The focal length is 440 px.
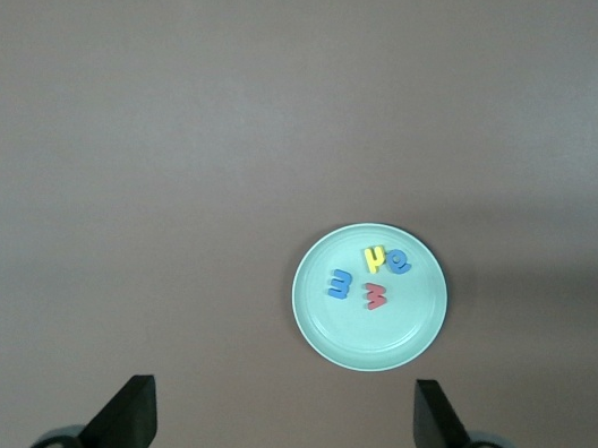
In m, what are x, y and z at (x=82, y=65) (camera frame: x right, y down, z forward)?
(-0.288, -0.212, 0.596)

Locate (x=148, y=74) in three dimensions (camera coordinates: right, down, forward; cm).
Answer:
(-19.7, -19.7, 58.6)

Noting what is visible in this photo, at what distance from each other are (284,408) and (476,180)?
410 mm

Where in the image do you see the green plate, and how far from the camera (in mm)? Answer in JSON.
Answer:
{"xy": [424, 333], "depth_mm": 566}

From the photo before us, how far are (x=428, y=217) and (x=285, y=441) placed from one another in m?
0.380

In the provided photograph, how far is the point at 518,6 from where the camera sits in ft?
1.701

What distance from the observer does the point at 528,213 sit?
1.793ft

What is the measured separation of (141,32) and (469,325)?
579 mm

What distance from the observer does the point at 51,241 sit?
2.081ft

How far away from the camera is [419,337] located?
568 millimetres

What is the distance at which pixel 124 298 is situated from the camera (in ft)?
2.071

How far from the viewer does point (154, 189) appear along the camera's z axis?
23.83 inches

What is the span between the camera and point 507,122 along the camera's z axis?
1.760ft

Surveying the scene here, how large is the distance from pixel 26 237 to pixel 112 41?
302 millimetres

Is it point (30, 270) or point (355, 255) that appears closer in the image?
point (355, 255)

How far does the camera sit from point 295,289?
0.575 metres

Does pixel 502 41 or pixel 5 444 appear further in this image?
pixel 5 444

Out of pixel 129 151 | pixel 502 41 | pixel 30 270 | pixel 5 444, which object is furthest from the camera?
pixel 5 444
